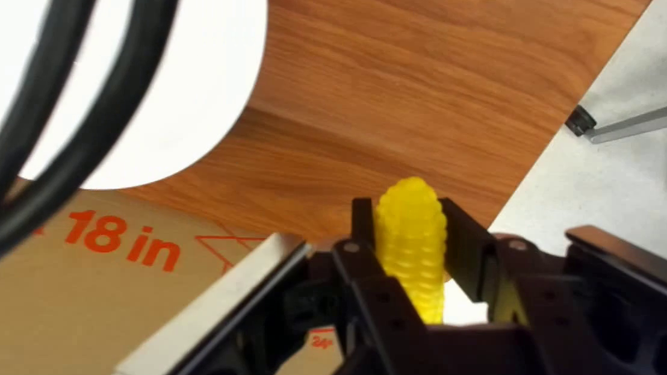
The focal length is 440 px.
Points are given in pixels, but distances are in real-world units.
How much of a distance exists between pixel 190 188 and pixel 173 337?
244 mm

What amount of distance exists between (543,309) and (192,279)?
246 mm

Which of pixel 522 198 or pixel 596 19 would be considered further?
pixel 522 198

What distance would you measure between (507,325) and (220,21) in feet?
0.657

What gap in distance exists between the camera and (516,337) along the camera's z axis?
92 millimetres

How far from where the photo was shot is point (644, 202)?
1063 millimetres

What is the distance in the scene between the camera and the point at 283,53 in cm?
26.5

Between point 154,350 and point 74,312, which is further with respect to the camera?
point 74,312

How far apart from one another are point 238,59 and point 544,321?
0.183 m

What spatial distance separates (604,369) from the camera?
0.075 metres

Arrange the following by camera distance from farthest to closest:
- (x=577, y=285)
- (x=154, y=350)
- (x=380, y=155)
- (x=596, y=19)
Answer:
(x=380, y=155)
(x=596, y=19)
(x=577, y=285)
(x=154, y=350)

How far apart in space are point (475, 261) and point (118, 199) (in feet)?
0.924

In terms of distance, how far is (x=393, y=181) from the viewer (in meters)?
0.308

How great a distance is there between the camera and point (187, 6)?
23.7 cm

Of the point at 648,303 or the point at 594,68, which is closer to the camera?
the point at 648,303

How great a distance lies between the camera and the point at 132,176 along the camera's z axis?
0.819 feet

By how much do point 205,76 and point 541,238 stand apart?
1.089 meters

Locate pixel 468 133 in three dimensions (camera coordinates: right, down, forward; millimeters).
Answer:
(87, -35, 285)

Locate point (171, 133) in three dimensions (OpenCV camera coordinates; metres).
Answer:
(-0.091, -0.030, 0.246)

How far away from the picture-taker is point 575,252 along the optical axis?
12.2 centimetres

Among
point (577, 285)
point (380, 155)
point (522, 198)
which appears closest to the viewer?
point (577, 285)

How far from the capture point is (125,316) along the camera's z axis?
264 mm

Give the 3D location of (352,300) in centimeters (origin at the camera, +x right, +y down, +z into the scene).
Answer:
(0.4, 2.7, 10.6)
